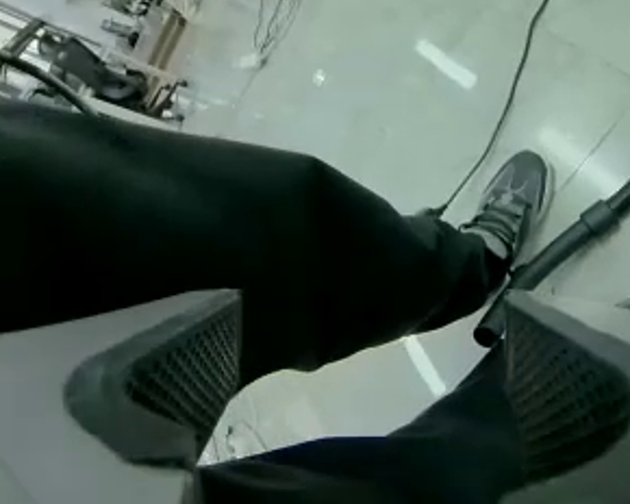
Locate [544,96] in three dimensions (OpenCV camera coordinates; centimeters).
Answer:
(40.8, -25.1, 44.9)

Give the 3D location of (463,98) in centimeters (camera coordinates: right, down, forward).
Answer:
(31.0, -30.6, 58.5)

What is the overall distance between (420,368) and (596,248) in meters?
0.397

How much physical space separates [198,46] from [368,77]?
2403 millimetres

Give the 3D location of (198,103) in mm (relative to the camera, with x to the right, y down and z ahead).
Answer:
(-834, -968, 2082)

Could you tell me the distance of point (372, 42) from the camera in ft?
2.660

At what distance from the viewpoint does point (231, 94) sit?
1625 millimetres

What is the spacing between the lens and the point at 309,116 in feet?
3.372

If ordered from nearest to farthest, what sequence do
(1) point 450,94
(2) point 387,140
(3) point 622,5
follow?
(3) point 622,5
(1) point 450,94
(2) point 387,140

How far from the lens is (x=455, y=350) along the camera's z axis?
60.5 centimetres

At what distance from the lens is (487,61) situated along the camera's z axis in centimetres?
53.3

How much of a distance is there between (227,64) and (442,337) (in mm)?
1900

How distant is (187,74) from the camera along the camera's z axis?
2.524 meters

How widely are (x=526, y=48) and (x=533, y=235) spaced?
1.198 feet

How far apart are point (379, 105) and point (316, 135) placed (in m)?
0.264

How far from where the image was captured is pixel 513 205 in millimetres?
456

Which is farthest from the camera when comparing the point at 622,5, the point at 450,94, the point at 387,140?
the point at 387,140

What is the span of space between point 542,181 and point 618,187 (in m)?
0.121

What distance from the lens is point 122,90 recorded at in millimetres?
2099

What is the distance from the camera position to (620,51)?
330 millimetres

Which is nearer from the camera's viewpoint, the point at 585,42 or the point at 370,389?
the point at 585,42

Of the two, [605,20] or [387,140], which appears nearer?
[605,20]

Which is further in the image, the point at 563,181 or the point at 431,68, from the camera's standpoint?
the point at 431,68
